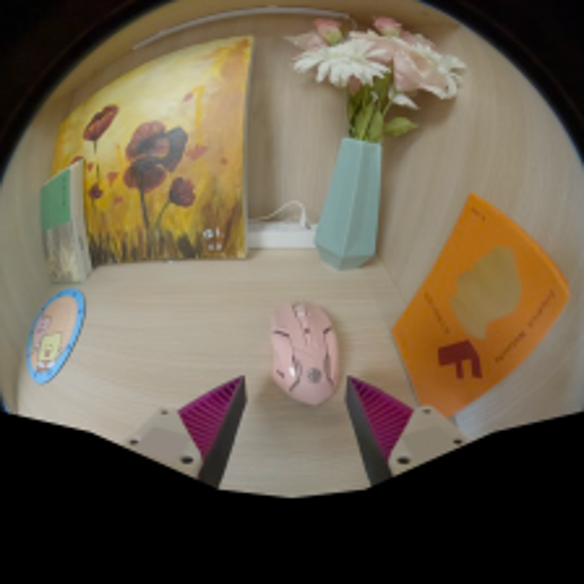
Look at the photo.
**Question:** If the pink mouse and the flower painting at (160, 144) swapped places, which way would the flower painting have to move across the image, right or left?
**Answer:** right

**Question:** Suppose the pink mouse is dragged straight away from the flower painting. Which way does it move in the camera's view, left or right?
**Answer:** right

